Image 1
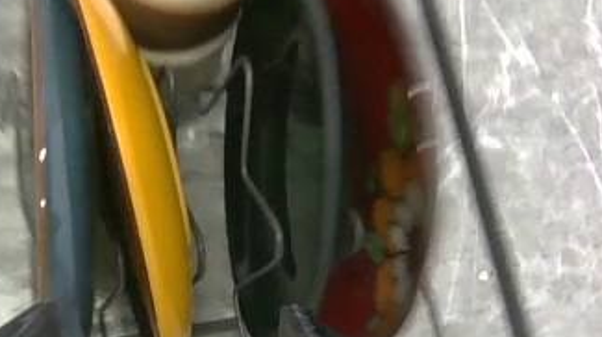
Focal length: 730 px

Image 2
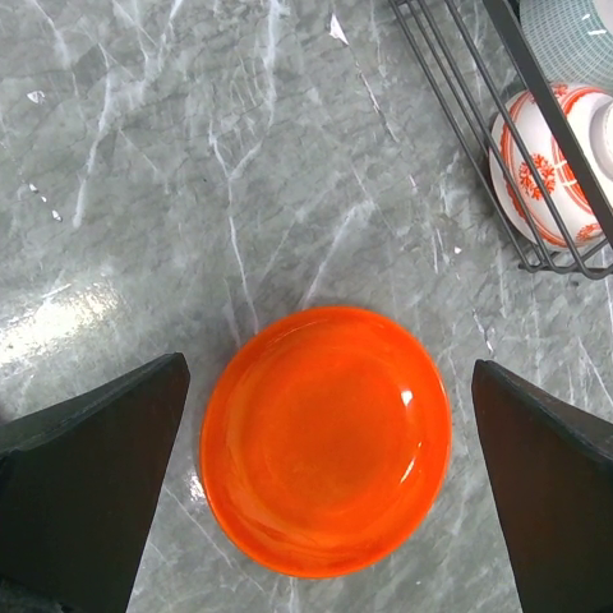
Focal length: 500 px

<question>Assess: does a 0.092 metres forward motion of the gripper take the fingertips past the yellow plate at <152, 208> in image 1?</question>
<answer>yes</answer>
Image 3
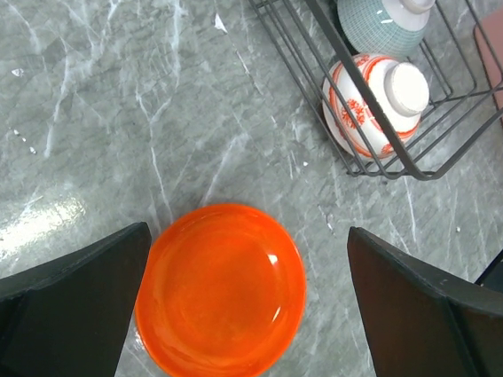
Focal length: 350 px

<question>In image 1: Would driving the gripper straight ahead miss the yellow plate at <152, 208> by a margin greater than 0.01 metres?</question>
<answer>yes</answer>
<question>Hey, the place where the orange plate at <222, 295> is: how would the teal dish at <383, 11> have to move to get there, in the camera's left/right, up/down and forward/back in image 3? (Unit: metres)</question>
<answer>left: 0.156, down: 0.270 and back: 0.044</answer>
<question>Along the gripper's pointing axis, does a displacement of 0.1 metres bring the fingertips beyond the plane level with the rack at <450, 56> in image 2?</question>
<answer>no</answer>
